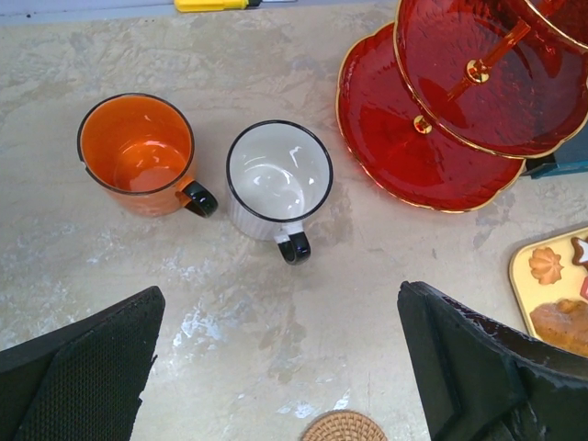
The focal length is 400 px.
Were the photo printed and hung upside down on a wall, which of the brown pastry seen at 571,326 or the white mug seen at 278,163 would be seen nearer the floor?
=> the white mug
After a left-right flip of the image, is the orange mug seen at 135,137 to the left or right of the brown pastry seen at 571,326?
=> right
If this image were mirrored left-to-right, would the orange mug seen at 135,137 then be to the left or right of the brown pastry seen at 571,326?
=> right
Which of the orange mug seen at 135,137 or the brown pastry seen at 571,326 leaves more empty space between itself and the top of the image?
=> the brown pastry
